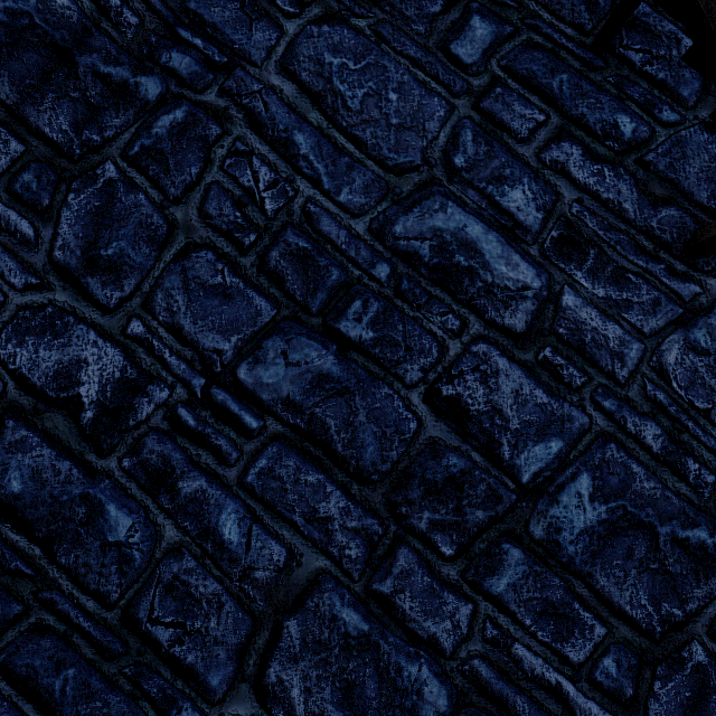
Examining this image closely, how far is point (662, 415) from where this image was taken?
7.25 ft

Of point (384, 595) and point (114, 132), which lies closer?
point (384, 595)

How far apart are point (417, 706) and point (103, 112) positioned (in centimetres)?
422

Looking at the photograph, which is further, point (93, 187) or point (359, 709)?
point (93, 187)

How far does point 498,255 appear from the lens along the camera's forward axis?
230 cm

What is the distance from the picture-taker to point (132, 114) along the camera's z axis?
239 cm

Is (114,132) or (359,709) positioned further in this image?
(114,132)

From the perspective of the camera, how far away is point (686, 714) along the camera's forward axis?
2074mm

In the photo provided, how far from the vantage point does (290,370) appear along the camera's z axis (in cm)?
225

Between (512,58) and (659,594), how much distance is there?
351cm

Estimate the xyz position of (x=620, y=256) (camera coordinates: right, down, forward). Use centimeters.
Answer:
(168, -65, 229)

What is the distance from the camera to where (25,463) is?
2219mm

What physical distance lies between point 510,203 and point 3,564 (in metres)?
3.87

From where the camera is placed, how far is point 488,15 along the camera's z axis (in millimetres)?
2428

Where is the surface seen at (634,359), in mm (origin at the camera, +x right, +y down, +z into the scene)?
(1730, 10, 2236)

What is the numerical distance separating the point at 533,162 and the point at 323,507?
8.46 feet

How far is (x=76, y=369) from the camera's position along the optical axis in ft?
7.42

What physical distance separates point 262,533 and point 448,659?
1.32 metres

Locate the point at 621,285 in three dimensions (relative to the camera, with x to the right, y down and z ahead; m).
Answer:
(1.67, -0.46, 2.28)

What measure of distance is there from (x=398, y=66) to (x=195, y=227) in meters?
1.74

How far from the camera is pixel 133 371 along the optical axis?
2.26m
